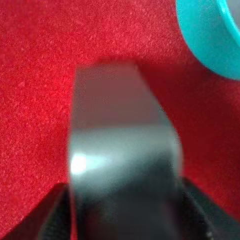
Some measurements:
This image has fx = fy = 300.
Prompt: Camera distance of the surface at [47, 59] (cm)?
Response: 19.3 cm

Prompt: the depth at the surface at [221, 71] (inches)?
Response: 7.8 in

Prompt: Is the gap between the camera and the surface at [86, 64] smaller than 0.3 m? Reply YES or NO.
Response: YES

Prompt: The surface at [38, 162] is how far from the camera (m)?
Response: 0.197 m

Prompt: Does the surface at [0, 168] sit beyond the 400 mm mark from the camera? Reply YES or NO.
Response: NO

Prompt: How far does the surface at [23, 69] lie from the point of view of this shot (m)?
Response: 0.191 m

